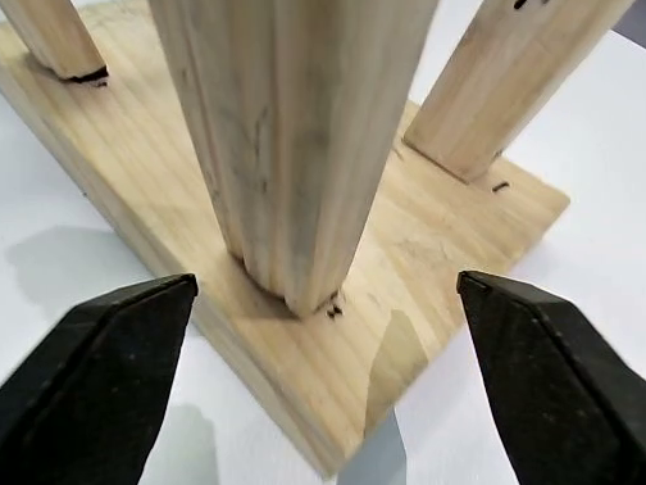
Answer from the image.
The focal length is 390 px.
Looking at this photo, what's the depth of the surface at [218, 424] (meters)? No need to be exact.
Around 0.11 meters.
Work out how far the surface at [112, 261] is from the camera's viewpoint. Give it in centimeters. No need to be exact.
Roughly 14 centimeters.
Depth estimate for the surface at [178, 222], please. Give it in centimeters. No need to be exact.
Estimated at 13 centimeters.
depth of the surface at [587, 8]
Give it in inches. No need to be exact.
Roughly 5 inches.
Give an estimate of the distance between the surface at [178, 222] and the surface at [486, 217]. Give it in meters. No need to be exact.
Best guess: 0.12 meters.
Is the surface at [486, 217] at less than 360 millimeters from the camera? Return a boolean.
true
